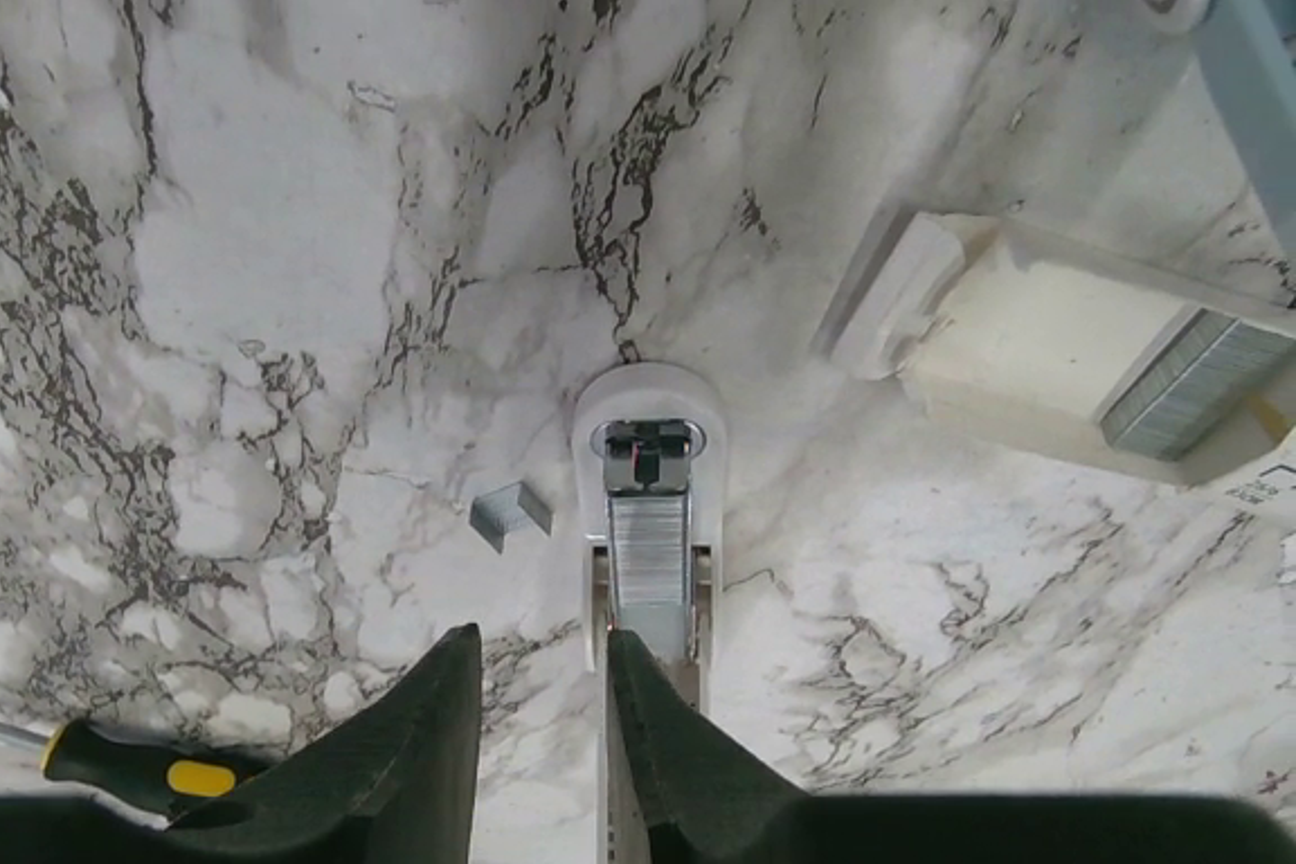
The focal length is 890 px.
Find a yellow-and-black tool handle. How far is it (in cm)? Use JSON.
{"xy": [158, 779], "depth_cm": 26.1}
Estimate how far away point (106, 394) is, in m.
0.165
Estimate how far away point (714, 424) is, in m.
0.155
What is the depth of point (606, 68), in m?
0.117
